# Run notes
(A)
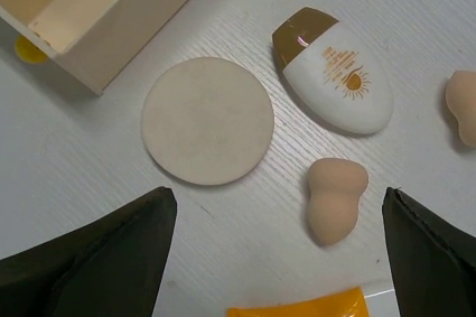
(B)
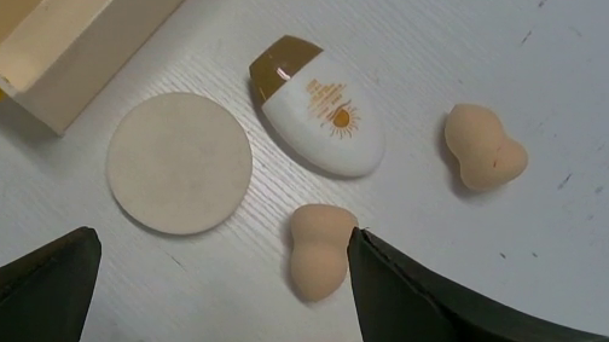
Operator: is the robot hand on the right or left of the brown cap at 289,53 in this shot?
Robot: left
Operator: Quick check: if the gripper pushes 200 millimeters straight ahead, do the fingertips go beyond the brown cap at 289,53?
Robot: yes
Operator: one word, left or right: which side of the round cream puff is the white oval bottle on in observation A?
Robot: right
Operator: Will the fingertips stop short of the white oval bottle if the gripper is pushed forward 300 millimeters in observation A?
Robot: no
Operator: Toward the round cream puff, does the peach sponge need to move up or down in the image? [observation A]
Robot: up
